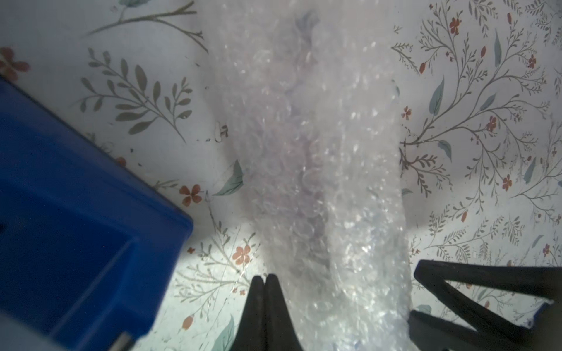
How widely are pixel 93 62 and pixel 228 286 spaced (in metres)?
0.127

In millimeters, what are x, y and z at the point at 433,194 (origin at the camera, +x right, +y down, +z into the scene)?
(146, 17, 172)

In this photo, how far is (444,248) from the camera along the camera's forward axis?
186mm

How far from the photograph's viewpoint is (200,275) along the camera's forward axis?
0.113m

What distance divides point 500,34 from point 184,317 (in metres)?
0.333

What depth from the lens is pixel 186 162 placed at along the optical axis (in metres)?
0.104

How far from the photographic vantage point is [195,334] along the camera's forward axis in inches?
4.55

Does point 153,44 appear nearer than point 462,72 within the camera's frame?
Yes

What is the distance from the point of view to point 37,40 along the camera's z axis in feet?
0.266

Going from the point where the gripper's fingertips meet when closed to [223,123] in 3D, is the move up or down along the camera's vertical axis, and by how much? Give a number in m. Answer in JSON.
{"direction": "up", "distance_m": 0.076}

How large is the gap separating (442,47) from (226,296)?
23.8 cm

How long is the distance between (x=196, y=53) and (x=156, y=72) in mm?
22

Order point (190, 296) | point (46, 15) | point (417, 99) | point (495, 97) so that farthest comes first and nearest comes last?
point (495, 97), point (417, 99), point (190, 296), point (46, 15)

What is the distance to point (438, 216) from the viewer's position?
17.8cm

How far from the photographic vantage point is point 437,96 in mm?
162

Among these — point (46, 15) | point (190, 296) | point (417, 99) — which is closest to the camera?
point (46, 15)

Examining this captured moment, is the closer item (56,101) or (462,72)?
(56,101)

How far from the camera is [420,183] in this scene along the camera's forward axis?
0.166 m

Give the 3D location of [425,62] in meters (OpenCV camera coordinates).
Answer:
(0.124, -0.082, 0.154)

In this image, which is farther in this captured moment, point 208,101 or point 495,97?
point 495,97

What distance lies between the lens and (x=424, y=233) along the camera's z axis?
0.174 meters

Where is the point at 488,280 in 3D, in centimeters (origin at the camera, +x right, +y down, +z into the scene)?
(13.1, 5.9, 11.6)

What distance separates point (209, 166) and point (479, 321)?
0.174m

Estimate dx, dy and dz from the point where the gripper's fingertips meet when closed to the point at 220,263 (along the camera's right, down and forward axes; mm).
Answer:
(-28, -1, 20)

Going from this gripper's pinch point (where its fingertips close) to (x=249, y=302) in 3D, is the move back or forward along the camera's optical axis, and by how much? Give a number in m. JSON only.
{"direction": "back", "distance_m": 0.021}

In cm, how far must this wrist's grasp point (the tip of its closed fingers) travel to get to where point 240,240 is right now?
3.1
